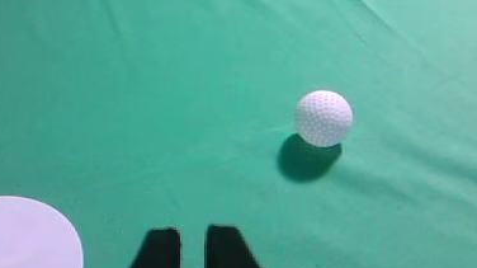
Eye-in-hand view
2 cm of clearance, enough for the ball @ [324, 112]? no
The ball @ [324, 112] is how far from the camera, in centimetres? A rough figure will do. Number only. 42
